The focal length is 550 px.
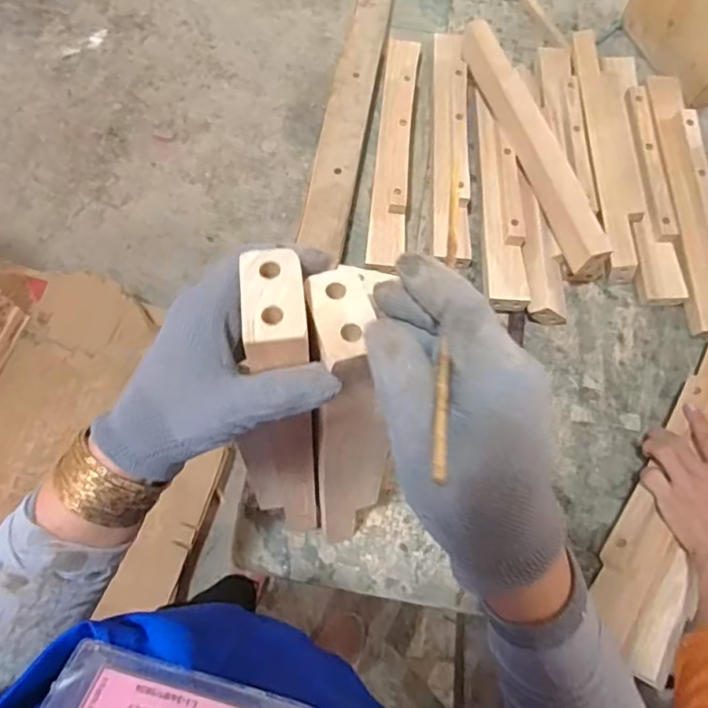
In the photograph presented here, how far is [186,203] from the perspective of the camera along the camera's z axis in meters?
1.653

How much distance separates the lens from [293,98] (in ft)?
5.808

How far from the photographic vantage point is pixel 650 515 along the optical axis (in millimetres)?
548

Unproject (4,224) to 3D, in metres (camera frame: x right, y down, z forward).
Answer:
(-0.992, -0.372, 1.519)

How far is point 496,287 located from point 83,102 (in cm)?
171.2

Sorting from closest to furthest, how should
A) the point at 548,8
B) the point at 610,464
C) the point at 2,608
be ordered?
the point at 2,608 < the point at 610,464 < the point at 548,8

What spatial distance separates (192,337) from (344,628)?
3.934 feet

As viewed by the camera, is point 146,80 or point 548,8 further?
point 146,80

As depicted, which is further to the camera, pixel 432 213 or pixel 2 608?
pixel 432 213

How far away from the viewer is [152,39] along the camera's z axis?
6.145ft

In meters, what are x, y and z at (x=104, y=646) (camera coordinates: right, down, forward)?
(-0.101, 0.117, 0.231)

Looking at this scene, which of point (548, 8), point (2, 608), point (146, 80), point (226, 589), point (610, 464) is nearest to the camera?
point (2, 608)

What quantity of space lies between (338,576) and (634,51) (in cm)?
88.4

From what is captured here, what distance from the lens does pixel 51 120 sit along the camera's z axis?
1.728m

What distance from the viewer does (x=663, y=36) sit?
2.590 feet

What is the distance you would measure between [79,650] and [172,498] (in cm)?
104.5

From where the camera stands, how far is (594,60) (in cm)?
75.7

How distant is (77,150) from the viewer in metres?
1.670

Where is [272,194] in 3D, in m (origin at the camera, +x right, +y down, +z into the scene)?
(-0.249, -0.494, 1.648)

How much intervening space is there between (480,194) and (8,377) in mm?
1199

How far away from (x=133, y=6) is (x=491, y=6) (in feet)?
5.503

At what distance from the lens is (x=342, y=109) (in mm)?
718

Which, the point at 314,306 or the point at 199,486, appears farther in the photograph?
the point at 199,486
